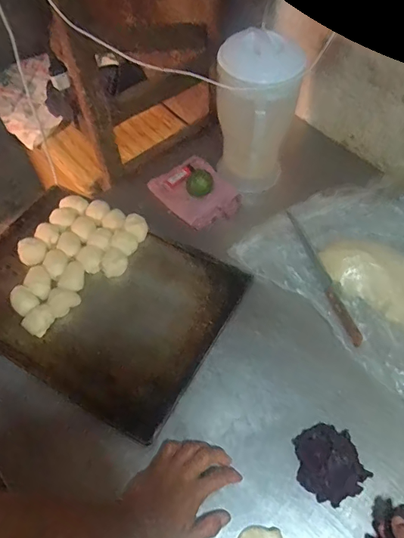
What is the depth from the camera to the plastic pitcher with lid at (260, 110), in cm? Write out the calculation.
Edges: (269, 29), (233, 185)
Physical span parallel to the image plane: about 29.1 cm
Span in pixels = sqrt((269 - 233)^2 + (185 - 29)^2) = 160 px
Focal length: about 430 px
Depth = focal length * physical span / span in pixels = 430 * 29.1 / 160 = 78.2 cm
